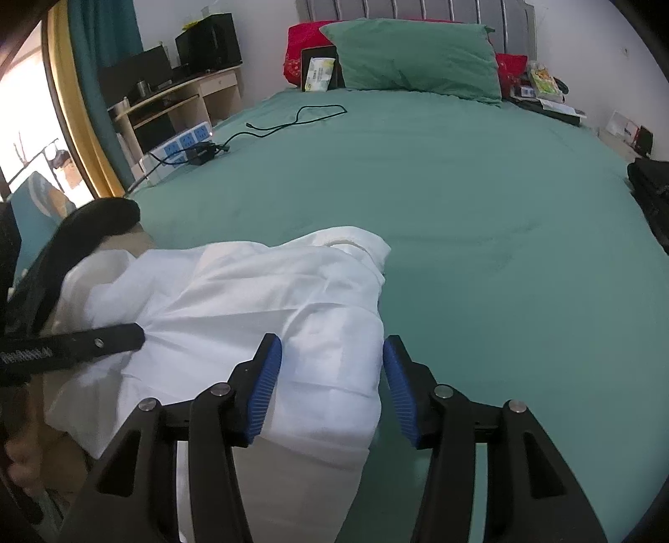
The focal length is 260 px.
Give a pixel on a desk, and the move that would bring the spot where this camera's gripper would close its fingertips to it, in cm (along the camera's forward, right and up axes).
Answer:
(175, 100), offset (90.9, -93.5, 107.8)

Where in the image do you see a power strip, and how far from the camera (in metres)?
(183, 141), 0.443 metres

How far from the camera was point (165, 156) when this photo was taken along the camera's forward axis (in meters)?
0.420

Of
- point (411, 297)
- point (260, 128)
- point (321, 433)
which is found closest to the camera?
point (321, 433)

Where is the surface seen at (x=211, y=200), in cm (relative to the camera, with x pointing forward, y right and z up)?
(32.3, -17.2, 10.7)

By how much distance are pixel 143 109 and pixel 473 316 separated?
1610mm

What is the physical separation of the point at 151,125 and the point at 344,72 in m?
1.173

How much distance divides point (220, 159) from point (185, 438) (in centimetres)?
50.5

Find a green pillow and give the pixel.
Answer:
(413, 58)

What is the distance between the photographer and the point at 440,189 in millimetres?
267

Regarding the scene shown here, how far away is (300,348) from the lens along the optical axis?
0.118m

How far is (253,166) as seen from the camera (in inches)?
14.91

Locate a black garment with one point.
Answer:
(92, 225)

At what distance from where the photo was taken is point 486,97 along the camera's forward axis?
0.619 metres

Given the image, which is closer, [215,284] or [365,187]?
[215,284]

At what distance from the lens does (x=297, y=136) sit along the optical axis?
457mm

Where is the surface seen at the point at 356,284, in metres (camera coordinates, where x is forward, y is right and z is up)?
(0.141, 0.012, -0.004)

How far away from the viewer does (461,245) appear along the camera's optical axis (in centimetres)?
20.6

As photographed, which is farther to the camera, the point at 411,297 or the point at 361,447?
the point at 411,297

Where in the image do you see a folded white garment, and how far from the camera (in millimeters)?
(259, 301), 134 millimeters

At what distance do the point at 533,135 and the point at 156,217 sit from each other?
0.809 metres

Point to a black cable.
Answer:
(293, 123)

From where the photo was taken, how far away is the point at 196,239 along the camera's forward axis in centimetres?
26.5
